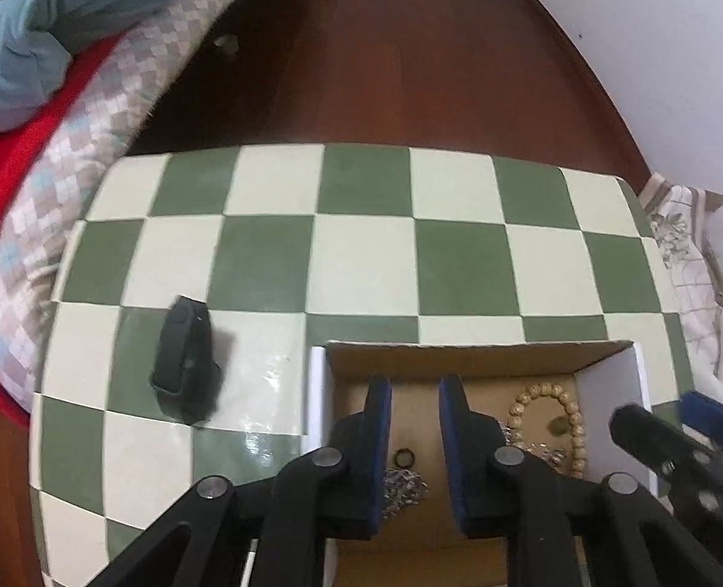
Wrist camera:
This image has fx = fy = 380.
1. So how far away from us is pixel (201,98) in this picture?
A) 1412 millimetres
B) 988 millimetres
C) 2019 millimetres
B)
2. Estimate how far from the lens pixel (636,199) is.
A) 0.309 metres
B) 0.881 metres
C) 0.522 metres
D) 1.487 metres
A)
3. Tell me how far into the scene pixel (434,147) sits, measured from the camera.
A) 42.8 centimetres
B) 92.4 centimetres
B)
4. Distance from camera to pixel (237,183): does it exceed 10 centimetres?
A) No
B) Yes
B)
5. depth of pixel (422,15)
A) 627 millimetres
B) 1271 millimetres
B)
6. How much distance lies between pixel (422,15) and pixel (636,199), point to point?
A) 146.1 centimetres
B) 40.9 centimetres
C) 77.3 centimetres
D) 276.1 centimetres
A)
